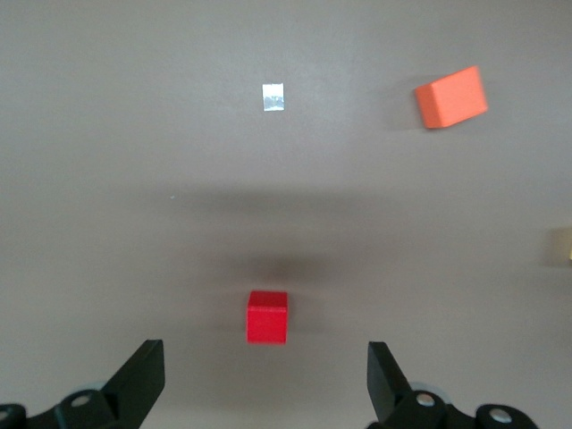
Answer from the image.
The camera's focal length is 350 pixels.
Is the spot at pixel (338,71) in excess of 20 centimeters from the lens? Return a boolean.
true
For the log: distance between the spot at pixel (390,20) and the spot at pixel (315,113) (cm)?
13.0
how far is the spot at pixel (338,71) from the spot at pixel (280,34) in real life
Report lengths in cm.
7.7
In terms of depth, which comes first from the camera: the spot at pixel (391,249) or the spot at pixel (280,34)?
spot at pixel (280,34)
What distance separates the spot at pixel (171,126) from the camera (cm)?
40.4
